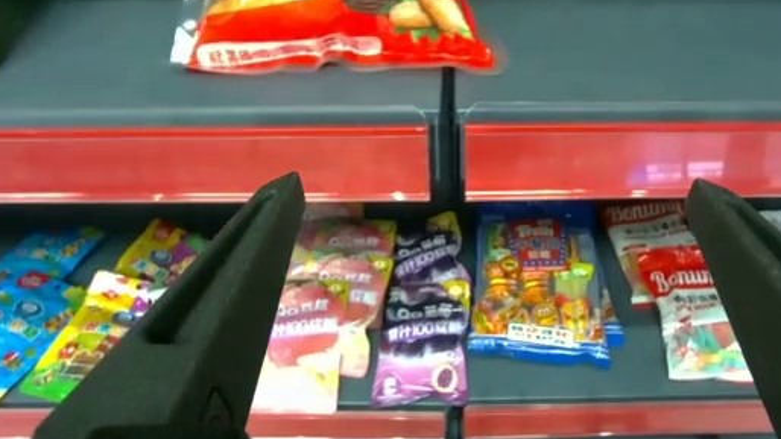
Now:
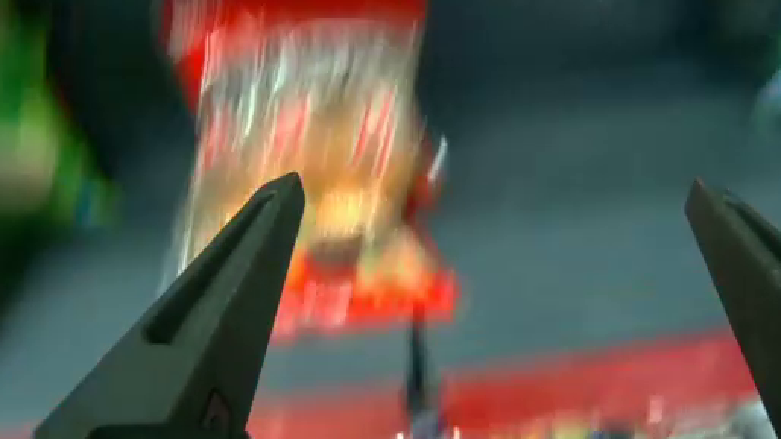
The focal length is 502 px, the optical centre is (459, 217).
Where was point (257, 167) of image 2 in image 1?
out of view
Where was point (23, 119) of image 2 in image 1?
out of view
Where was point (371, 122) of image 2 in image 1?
out of view
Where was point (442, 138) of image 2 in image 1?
out of view
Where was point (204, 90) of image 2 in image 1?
out of view
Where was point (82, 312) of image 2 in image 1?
[97, 39]
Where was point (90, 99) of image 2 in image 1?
out of view
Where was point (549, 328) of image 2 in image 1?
[602, 101]
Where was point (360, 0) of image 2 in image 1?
out of view
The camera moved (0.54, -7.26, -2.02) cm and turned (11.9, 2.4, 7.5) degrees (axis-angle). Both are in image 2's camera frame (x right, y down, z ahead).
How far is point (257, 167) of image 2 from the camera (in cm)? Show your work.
Match in image 1: out of view, so can't triangulate
Depth by eye ≈ 29.7 cm
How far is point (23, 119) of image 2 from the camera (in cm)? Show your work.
Match in image 1: out of view, so can't triangulate
Depth by eye ≈ 39.0 cm
